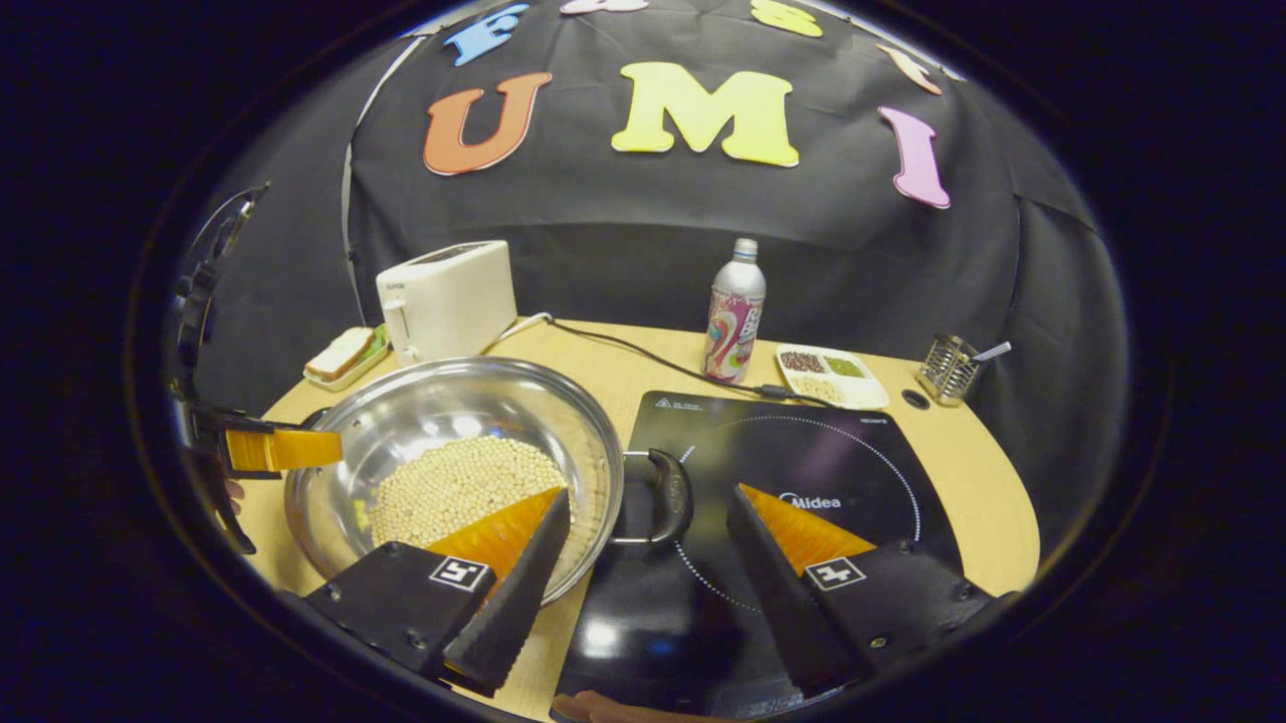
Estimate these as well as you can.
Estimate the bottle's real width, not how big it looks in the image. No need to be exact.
0.06 m
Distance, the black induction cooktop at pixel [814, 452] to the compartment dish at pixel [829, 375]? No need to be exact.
0.23 m
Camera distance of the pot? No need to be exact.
0.27 m
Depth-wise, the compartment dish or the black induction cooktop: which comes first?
the black induction cooktop
